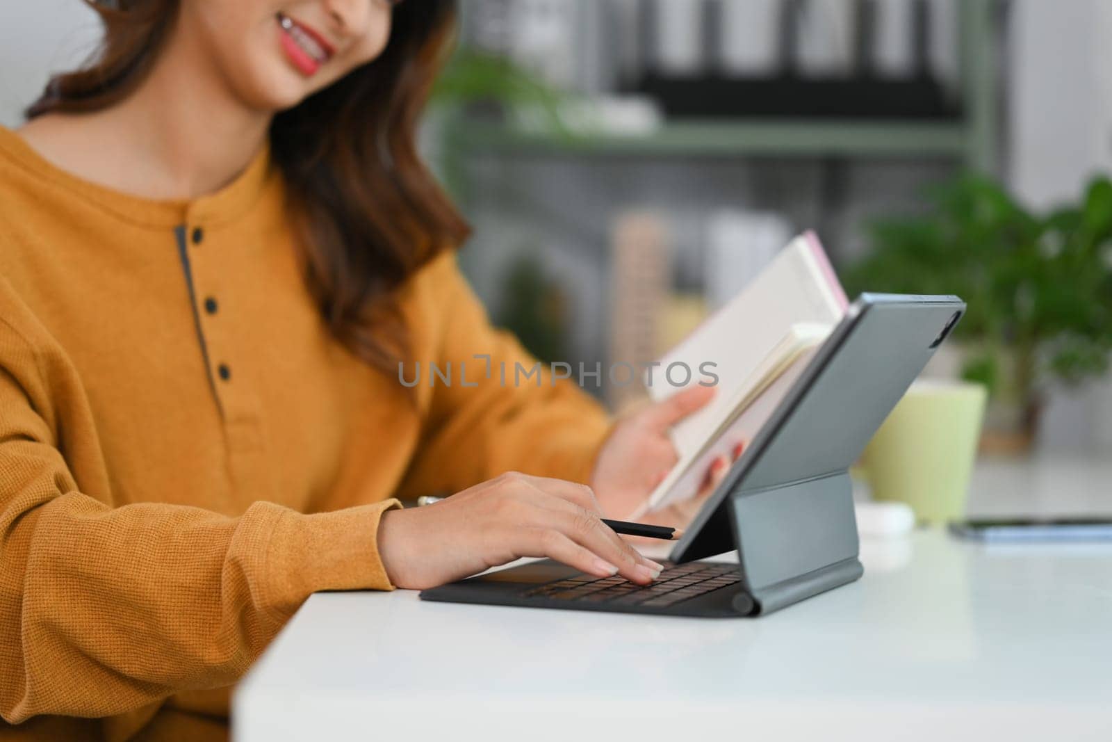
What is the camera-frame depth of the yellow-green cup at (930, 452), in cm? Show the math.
Opposite edges: (947, 380), (918, 524)
True size parallel to the image plane: about 13.1 cm
Apparent size = sqrt((947 - 918)^2 + (524 - 380)^2) = 147 px
Focal length: about 2710 px
Distance = focal length * true size / apparent size = 2710 * 13.1 / 147 = 241.5 cm
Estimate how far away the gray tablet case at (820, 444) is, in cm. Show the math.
Opposite edges: (957, 297), (731, 608)
True size parallel to the image plane: about 27.8 cm
Apparent size = sqrt((957 - 731)^2 + (608 - 297)^2) = 384 px
Distance = focal length * true size / apparent size = 2710 * 27.8 / 384 = 196.2 cm
